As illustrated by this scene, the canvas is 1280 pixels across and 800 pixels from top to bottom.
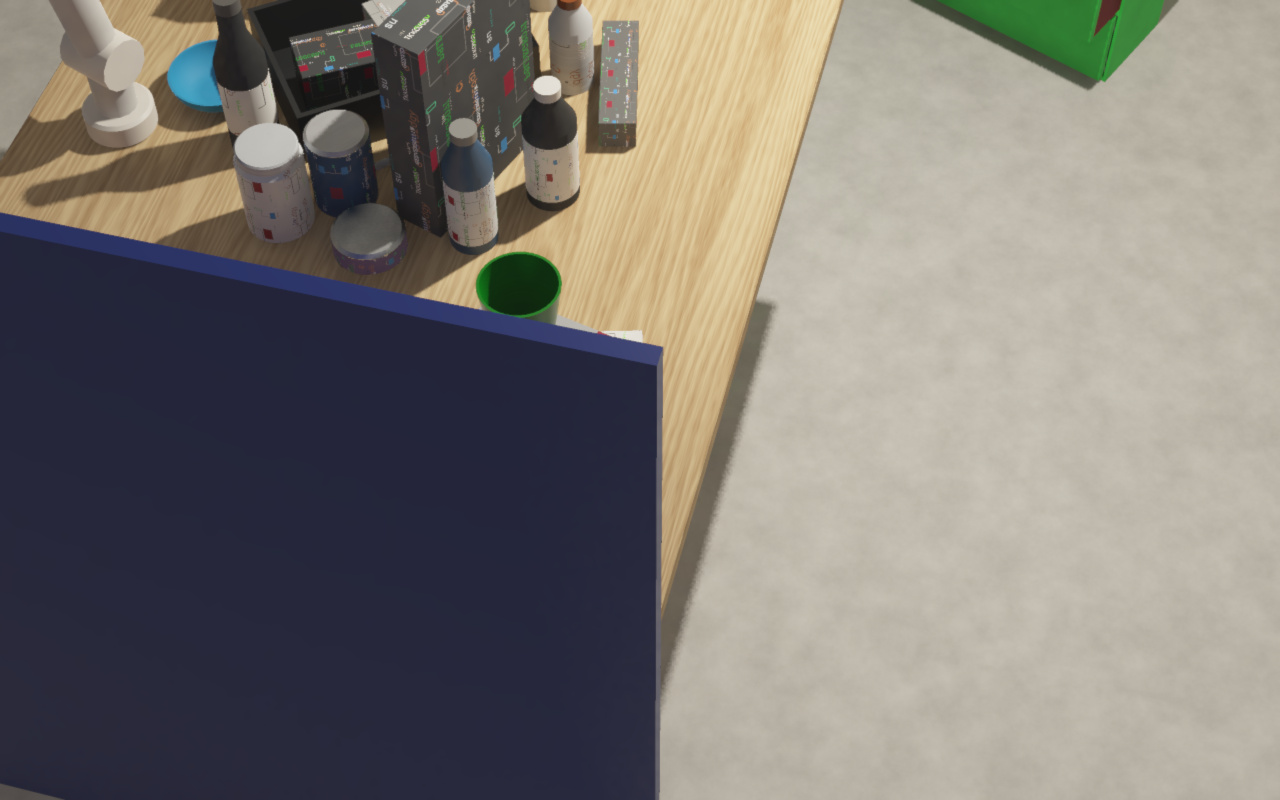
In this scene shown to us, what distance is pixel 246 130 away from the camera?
226.5 centimetres

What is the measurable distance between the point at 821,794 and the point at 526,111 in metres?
1.029

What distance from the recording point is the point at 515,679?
2.113 metres

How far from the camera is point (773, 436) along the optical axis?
3.074 meters

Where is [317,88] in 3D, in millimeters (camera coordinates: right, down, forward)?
(-381, -368, 2407)

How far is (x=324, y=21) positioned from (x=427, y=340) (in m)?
0.957

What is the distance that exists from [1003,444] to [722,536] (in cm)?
45.6

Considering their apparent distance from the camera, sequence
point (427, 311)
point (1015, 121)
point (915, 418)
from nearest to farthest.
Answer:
1. point (427, 311)
2. point (915, 418)
3. point (1015, 121)

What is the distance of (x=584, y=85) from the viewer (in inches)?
97.08

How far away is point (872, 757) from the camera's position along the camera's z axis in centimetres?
275.4

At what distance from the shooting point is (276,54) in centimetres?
251.3

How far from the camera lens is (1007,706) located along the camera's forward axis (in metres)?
2.800

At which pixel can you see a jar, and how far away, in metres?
(273, 183), 2.247 metres

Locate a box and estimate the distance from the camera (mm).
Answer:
(618,83), 2428 mm

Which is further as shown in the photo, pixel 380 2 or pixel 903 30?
pixel 903 30

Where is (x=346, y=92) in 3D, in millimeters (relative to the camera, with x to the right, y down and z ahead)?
(-349, -366, 2427)

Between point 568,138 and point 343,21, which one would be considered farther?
point 343,21

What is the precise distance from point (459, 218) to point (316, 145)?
0.179 m

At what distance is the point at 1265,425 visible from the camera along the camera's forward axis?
3.083 m
